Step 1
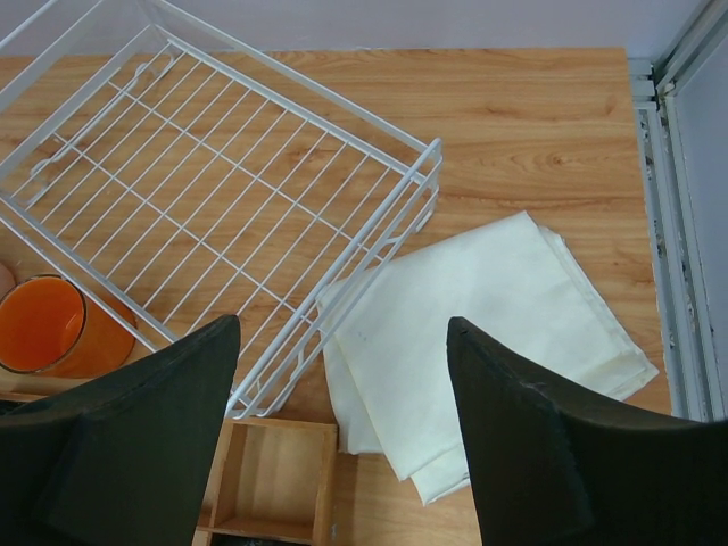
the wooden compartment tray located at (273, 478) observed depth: 15.6 inches.
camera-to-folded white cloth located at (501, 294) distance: 16.4 inches.
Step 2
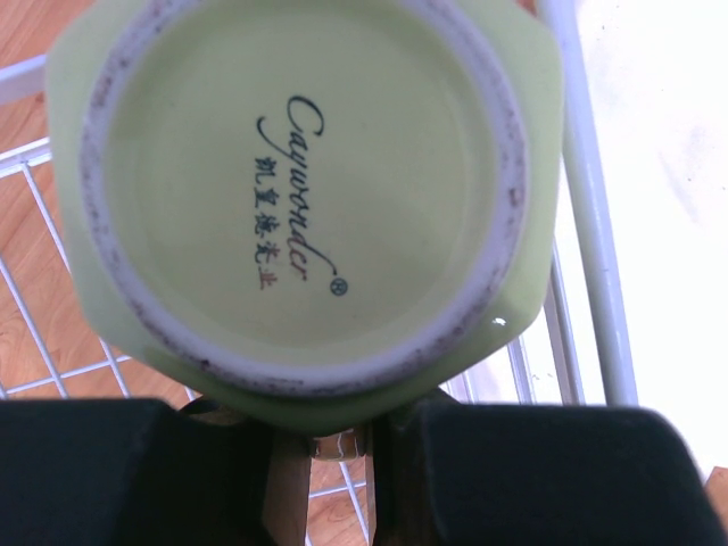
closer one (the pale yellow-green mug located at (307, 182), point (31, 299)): The pale yellow-green mug located at (307, 182).
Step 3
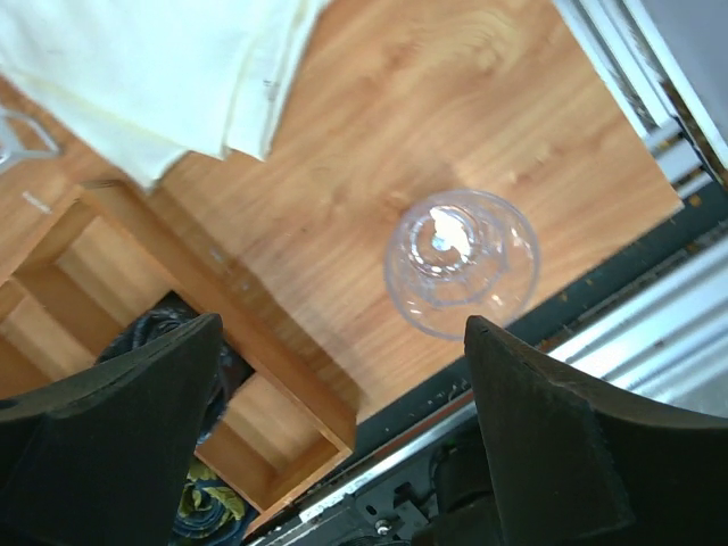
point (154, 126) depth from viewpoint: 12.0 inches.
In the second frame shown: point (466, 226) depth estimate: 2.5 inches.
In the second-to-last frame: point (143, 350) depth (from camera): 2.7 inches.
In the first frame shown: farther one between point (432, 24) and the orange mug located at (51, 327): Point (432, 24).
